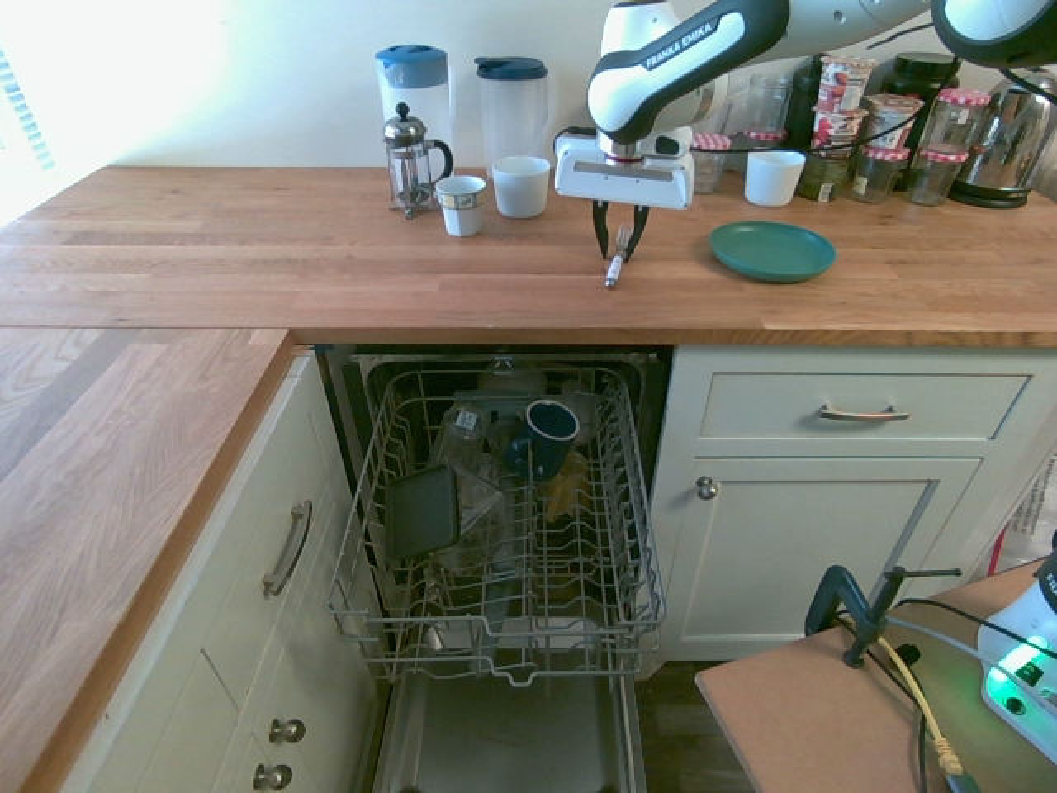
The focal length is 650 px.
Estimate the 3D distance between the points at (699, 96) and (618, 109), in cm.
10.6
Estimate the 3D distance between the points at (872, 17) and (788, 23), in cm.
6.8
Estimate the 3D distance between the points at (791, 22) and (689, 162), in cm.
30.2
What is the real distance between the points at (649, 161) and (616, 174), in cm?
5.5
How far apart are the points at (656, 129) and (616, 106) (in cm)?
6.0
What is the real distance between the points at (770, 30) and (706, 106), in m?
0.185
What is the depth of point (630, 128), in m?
0.730
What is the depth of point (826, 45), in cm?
60.0
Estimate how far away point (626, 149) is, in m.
0.870
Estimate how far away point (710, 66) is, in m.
0.633
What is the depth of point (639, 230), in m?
0.970
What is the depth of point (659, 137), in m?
0.857
